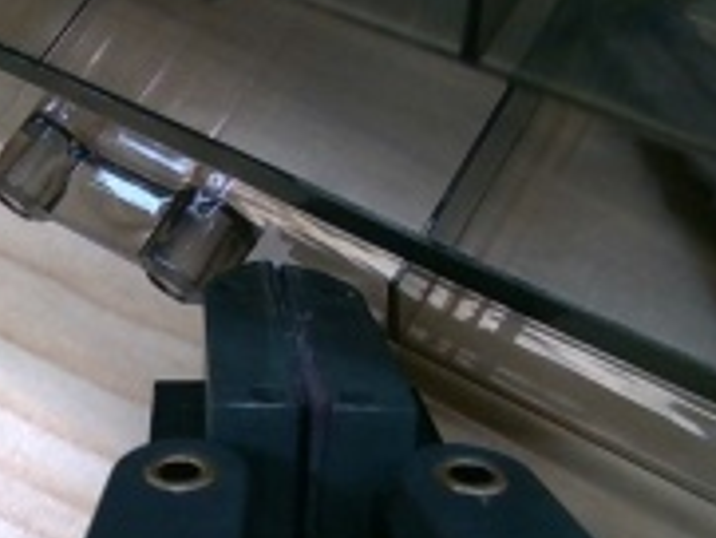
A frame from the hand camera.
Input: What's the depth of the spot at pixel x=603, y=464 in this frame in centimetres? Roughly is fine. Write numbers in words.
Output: ten centimetres
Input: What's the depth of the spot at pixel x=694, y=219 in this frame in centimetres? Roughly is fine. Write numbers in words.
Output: eleven centimetres
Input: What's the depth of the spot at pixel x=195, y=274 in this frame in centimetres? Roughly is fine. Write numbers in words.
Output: ten centimetres
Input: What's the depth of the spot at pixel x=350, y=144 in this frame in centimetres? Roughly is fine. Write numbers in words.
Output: thirteen centimetres
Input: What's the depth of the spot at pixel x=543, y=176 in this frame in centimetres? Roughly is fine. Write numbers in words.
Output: twelve centimetres
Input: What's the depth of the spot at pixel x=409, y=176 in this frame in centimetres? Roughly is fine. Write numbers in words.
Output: twelve centimetres
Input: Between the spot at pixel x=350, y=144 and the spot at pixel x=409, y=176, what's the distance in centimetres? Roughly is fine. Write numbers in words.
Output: one centimetre
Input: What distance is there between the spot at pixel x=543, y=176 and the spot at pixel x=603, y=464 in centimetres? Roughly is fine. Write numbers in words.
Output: four centimetres
